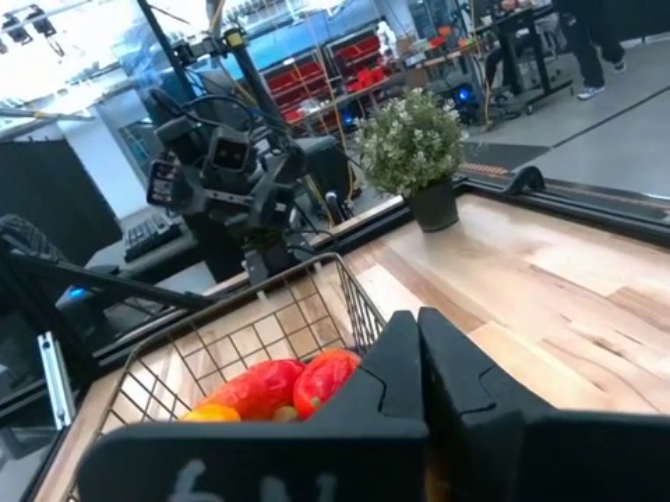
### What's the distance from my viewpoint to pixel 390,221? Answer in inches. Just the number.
32.3

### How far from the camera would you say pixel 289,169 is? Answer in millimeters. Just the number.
690

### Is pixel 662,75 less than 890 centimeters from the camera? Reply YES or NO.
YES.

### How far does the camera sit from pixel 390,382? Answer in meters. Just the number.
0.068

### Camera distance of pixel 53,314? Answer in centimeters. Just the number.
73.5

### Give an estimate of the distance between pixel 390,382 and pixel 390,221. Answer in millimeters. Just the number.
762

